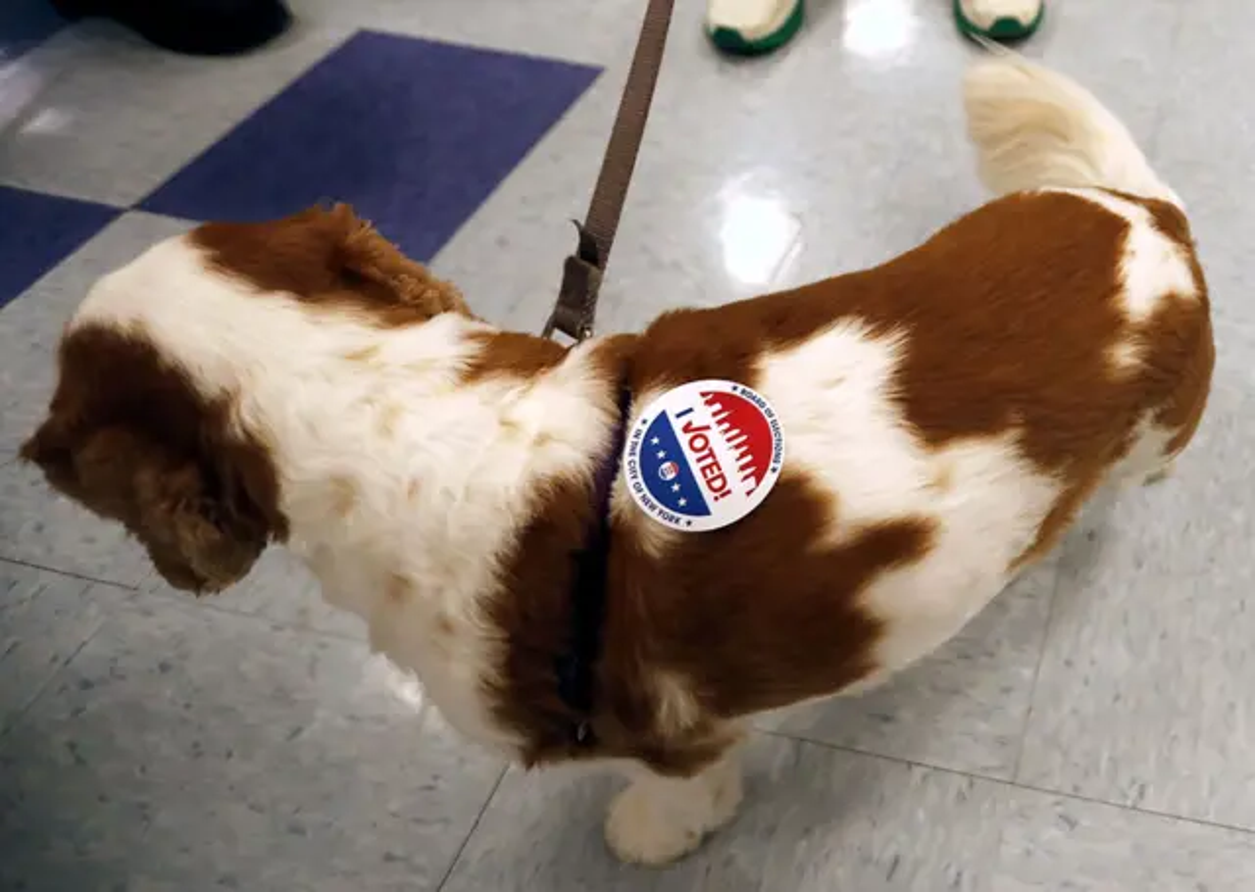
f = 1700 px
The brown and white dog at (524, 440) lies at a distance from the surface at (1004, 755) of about 402 mm.
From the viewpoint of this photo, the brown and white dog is 775 mm away.
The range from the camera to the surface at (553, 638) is 782 mm.
